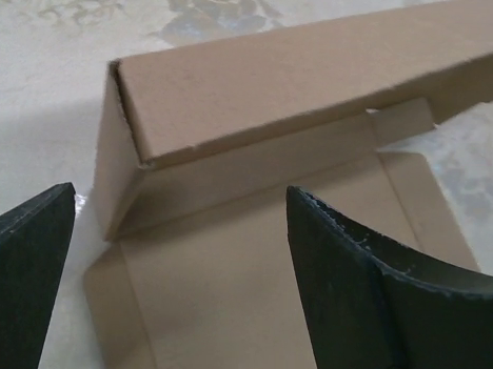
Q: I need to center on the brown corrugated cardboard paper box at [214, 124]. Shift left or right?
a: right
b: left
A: a
